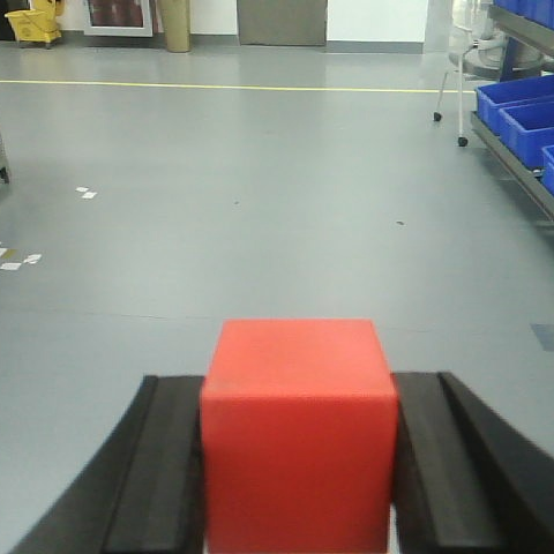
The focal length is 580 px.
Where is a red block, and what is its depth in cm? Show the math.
Pixel: (300, 401)
Opposite edges: (202, 436), (395, 436)
Apparent span = 395 - 202 = 193 px
Actual span ~ 3.3 cm
Depth = focal length * actual span / apparent span = 580 * 3.3 / 193 = 9.9 cm
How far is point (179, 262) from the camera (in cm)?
207.8
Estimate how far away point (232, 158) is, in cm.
294.1
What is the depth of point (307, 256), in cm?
210.9
